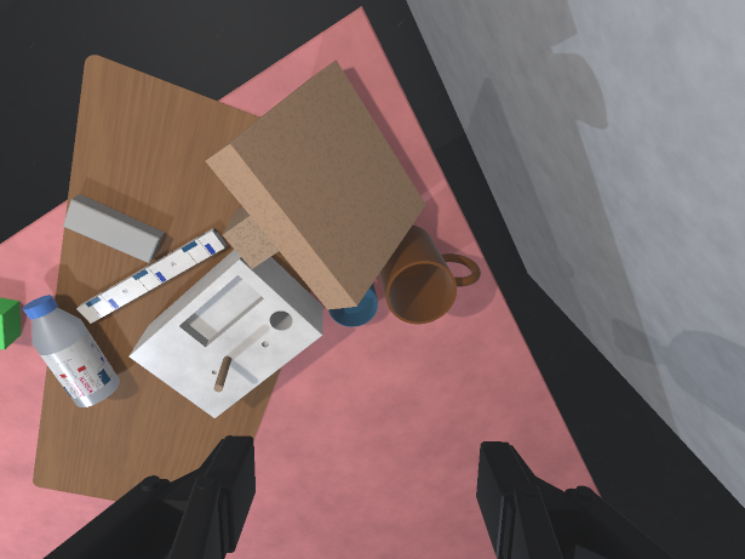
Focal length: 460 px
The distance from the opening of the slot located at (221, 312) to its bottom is 0.6 inches.
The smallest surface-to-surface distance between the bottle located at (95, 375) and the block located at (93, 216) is 3.5 inches.
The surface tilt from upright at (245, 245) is 90°.
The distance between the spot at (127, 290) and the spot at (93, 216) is 3.7 inches.
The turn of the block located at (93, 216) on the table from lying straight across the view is 30°.
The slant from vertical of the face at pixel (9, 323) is 1°.
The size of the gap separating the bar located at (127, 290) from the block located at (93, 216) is 0.2 inches.
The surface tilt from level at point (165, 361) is 0°.
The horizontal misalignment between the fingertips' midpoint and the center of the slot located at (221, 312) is 7.1 inches.
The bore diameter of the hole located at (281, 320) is 1.0 inches.
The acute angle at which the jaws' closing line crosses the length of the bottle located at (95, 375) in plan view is 74°.
